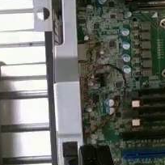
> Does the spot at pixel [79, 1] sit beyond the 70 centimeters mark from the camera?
No
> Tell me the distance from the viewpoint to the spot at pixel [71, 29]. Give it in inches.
8.7 inches
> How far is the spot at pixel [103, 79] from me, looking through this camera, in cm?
35.6 centimeters
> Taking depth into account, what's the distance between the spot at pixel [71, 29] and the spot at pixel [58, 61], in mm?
24 millimeters
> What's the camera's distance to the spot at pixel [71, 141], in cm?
21.1 centimeters
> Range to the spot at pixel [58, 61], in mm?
219 millimeters
